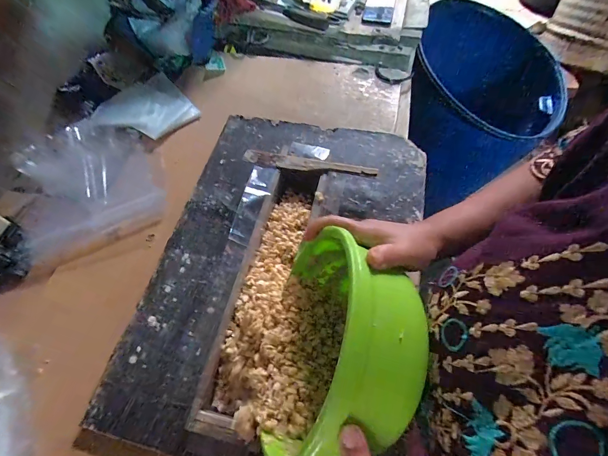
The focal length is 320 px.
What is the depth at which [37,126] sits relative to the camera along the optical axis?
0.627m

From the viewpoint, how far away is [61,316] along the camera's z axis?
1.551 feet

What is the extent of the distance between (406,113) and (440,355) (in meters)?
0.562

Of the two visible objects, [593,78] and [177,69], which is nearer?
[177,69]

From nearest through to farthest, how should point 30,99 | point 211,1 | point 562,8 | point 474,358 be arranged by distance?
point 474,358, point 30,99, point 211,1, point 562,8

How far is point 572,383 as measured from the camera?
6.51 inches

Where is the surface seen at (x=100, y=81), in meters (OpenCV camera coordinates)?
(-0.453, -0.325, 0.705)

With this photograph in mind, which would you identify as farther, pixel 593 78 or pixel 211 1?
pixel 593 78

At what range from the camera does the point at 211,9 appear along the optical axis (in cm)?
76.6

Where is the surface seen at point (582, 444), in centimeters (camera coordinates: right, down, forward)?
(13.7, 10.6, 15.6)

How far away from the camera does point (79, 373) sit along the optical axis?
431 mm

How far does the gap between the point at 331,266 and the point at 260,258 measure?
5.12 inches

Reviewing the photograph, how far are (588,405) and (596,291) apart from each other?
0.058 m

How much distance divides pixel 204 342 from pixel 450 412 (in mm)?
319

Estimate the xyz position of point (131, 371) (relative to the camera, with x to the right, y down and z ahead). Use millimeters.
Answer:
(-226, 188, 415)

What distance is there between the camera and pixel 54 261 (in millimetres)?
514

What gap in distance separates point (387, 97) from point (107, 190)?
0.593 m

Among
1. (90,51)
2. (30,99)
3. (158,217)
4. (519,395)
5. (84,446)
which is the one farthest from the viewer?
(90,51)

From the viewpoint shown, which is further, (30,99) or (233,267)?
(30,99)

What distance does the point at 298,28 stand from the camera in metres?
0.789

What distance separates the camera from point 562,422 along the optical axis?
16.3cm

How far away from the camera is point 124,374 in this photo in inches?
16.25

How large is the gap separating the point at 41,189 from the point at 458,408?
740 mm
